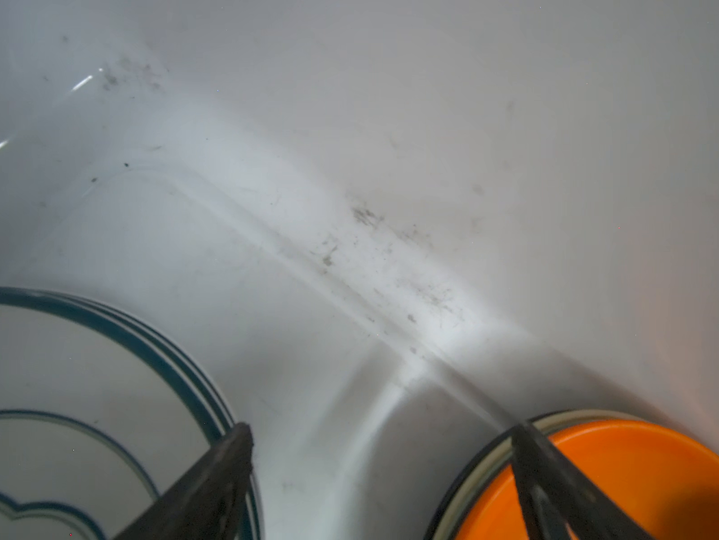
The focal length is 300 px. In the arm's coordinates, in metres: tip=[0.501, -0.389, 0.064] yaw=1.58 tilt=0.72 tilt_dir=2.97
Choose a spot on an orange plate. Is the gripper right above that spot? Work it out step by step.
Orange plate: at (666, 479)
Where the gripper would land: (363, 410)
Error right in the picture ≈ 0.126 m
Error up in the picture ≈ -0.024 m
Picture right, in the arm's axes = (cos(yaw), sin(yaw)) = (cos(1.58), sin(1.58)) = (-0.009, 1.000)
Picture up, in the arm's axes = (-sin(yaw), cos(yaw)) = (-1.000, -0.009)
Move = error right · picture right + error up · picture up = 0.126 · (-0.009, 1.000) + (-0.024) · (-1.000, -0.009) = (0.023, 0.126) m
New position = tip + move = (0.501, -0.389) + (0.023, 0.126) = (0.524, -0.263) m
Distance to move = √(0.023² + 0.126²) = 0.128 m
Lined up (within 0.02 m)? 0.128 ≥ 0.02, so no
